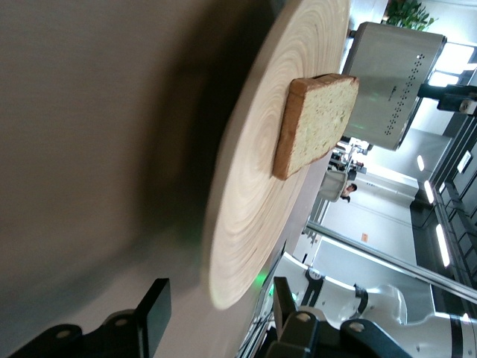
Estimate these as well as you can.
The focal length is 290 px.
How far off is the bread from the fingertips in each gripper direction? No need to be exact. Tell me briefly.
Move 80 mm right, 124 mm up and 99 mm forward.
